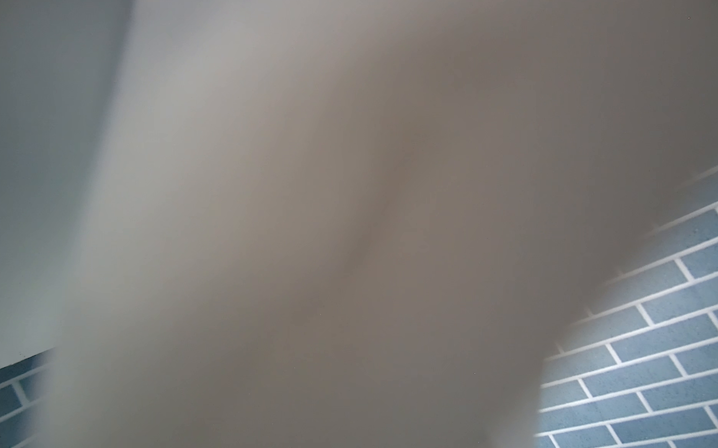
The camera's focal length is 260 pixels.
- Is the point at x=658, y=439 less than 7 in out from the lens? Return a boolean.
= false
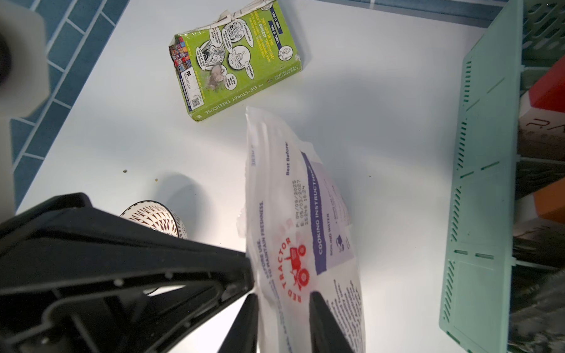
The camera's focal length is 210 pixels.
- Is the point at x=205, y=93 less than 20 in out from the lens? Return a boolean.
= true
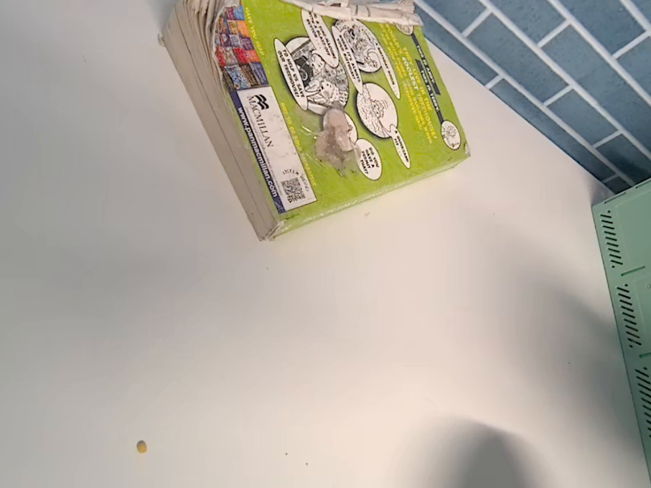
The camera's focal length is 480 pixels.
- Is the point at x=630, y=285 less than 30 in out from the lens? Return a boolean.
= true
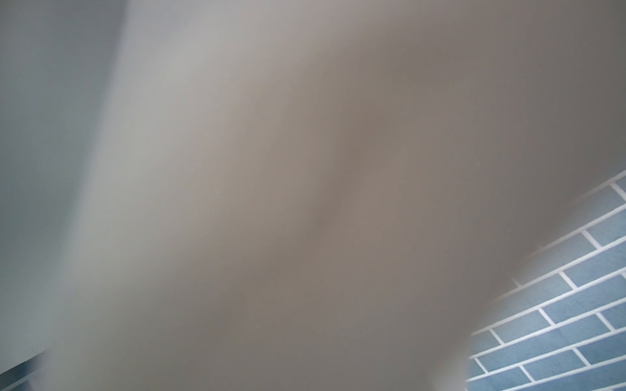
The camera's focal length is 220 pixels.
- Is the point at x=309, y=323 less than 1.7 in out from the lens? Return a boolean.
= false
